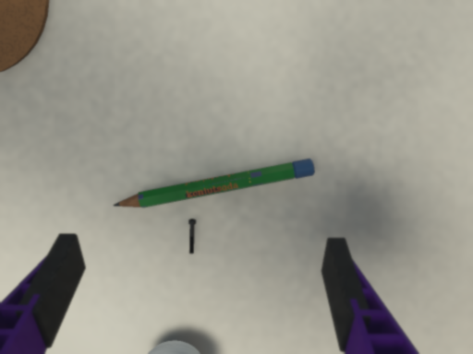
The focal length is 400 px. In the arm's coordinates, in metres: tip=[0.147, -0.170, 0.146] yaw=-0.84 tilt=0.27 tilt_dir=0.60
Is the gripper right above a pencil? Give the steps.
Pencil: at (220, 184)
Spot straight below the gripper: (210, 169)
Gap right in the image ≈ 0.005 m
Gap up in the image ≈ -0.006 m
Image right, in the arm's axes = (cos(yaw), sin(yaw)) = (cos(-0.84), sin(-0.84)) = (0.667, -0.745)
Image up, in the arm's axes = (-sin(yaw), cos(yaw)) = (0.745, 0.667)
Move = gap right × image right + gap up × image up = 0.005 × (0.667, -0.745) + (-0.006) × (0.745, 0.667) = (-0.001, -0.008) m
New position = tip + move = (0.147, -0.170) + (-0.001, -0.008) = (0.146, -0.178) m
Length of the move = √((-0.001)² + (-0.008)²) = 0.008 m
Lined up (within 0.02 m)? 0.008 < 0.02, so yes
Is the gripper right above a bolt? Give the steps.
Bolt: at (191, 234)
Spot straight below the gripper: (210, 169)
Gap right in the image ≈ -0.011 m
Gap up in the image ≈ -0.039 m
Image right, in the arm's axes = (cos(yaw), sin(yaw)) = (cos(-0.84), sin(-0.84)) = (0.667, -0.745)
Image up, in the arm's axes = (-sin(yaw), cos(yaw)) = (0.745, 0.667)
Move = gap right × image right + gap up × image up = -0.011 × (0.667, -0.745) + (-0.039) × (0.745, 0.667) = (-0.036, -0.018) m
New position = tip + move = (0.147, -0.170) + (-0.036, -0.018) = (0.111, -0.188) m
Length of the move = √((-0.036)² + (-0.018)²) = 0.040 m
Lined up (within 0.02 m)? 0.040 ≥ 0.02, so no
